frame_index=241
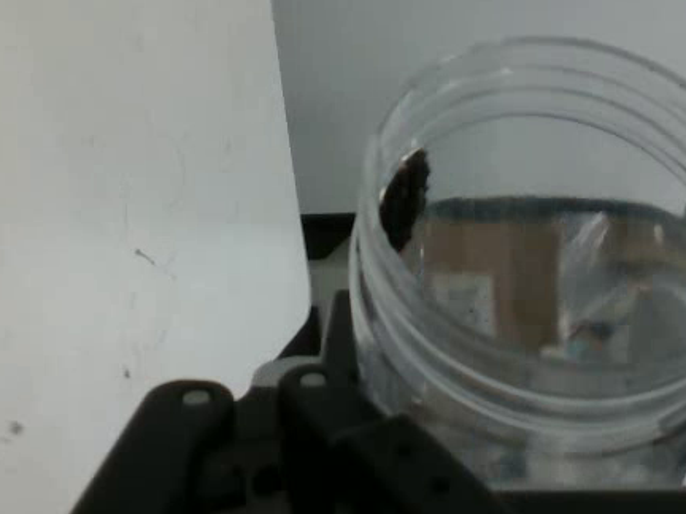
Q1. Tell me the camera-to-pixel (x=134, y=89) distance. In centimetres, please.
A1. 54.9

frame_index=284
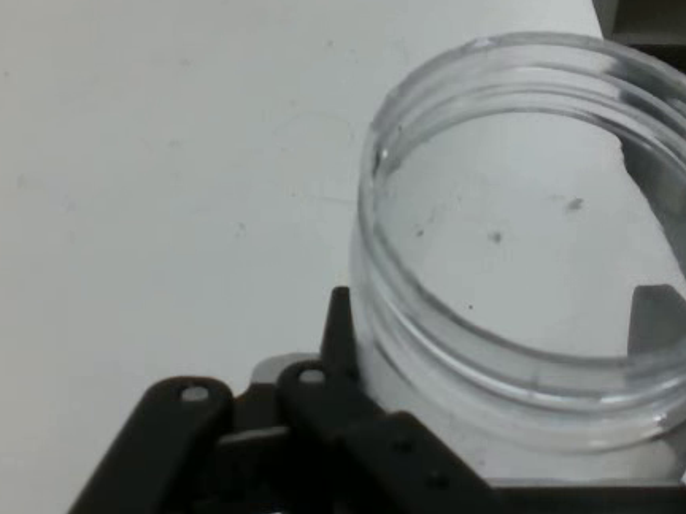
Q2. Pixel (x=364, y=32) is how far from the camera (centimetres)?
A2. 60.5

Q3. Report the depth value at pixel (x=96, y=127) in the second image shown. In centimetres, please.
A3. 55.3

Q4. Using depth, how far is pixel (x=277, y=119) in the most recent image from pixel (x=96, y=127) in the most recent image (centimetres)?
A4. 10.4

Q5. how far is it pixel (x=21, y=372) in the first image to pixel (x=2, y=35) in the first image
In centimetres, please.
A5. 15.7

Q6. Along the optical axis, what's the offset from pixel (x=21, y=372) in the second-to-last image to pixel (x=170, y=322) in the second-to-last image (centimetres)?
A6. 13.2

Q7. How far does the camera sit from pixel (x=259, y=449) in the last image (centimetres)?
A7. 14.2

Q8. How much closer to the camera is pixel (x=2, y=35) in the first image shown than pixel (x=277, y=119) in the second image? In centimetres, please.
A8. 10.8

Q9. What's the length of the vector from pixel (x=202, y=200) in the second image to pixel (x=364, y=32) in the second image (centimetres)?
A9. 17.3

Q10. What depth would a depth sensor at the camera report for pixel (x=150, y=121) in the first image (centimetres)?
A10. 56.6

